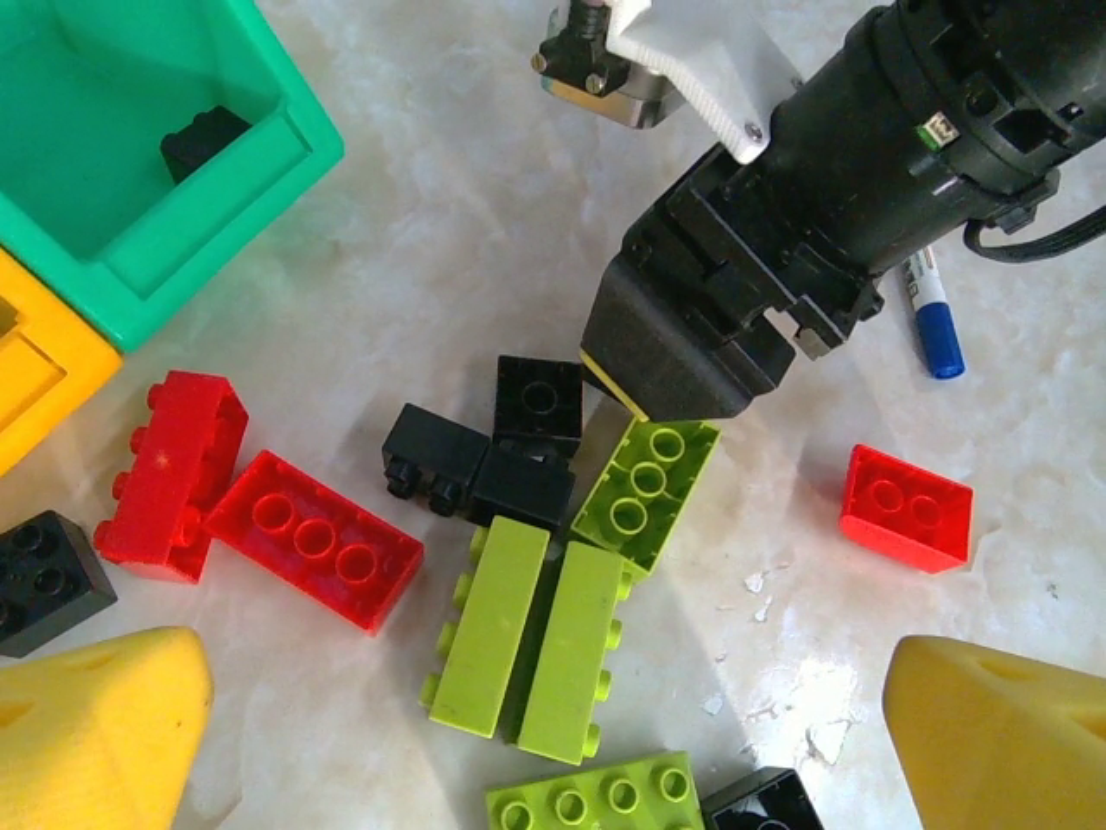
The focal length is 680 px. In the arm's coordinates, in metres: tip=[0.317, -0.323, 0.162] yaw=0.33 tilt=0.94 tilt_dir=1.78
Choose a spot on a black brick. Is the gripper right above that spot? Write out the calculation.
Black brick: at (208, 139)
Going straight down, the gripper lands at: (483, 722)
Offset right in the image: about -0.118 m
Offset up in the image: about 0.206 m
Image right, in the arm's axes = (cos(yaw), sin(yaw)) = (cos(0.33), sin(0.33)) = (0.946, 0.324)
Image up, in the arm's axes = (-sin(yaw), cos(yaw)) = (-0.324, 0.946)
Move = offset right * image right + offset up * image up = -0.118 * (0.946, 0.324) + 0.206 * (-0.324, 0.946) = (-0.178, 0.157) m
Goal = tip + move = (0.317, -0.323) + (-0.178, 0.157) = (0.139, -0.166) m
Distance to move = sqrt((-0.178)^2 + 0.157^2) = 0.237 m
Lined up (within 0.02 m)? 0.237 >= 0.02, so no
